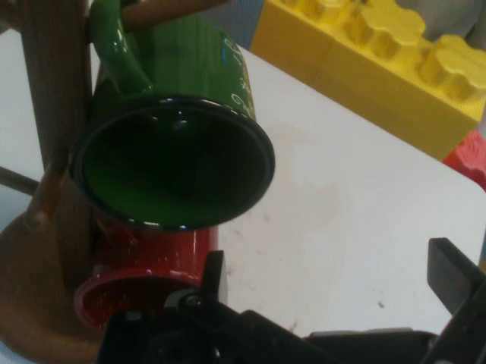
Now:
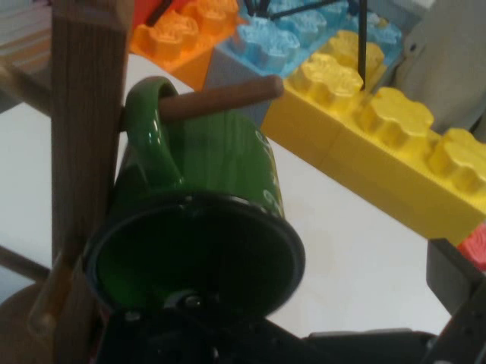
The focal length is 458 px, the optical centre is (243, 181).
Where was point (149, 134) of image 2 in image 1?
[115, 43]
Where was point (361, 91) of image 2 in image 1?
[352, 1]
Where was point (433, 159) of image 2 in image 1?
[424, 68]
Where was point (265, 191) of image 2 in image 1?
[233, 94]
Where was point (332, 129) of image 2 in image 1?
[322, 43]
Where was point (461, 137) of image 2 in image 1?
[453, 44]
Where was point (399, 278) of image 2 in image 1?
[385, 184]
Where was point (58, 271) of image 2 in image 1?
[49, 179]
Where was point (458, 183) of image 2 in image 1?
[449, 91]
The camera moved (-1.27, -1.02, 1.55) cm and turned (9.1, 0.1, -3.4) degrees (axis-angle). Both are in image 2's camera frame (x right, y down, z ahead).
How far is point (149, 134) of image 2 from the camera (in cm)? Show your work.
Same point in image 1: (115, 43)
Lens distortion: small
With the camera's turn undone = (115, 43) rotated by (-9.1, -0.1, 3.4) degrees = (125, 112)
Parallax in x = 125 - 149 = -24 px
Pixels from centre = 125 - 243 = -118 px
Depth = (focal length × move right - pixels from centre × move ahead) / parallax = (458 × (-1.27) - (-118) × 1.55) / (-24) = (-581.66 - (-182.9)) / (-24) = -398.76 / (-24) = 16.6 cm
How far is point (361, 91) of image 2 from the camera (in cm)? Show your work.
Same point in image 1: (352, 1)
Lens distortion: small
With the camera's turn undone = (352, 1) rotated by (-9.1, -0.1, 3.4) degrees = (354, 87)
Parallax in x = 354 - 361 = -7 px, too small to triangulate
Depth ≈ 96.8 cm
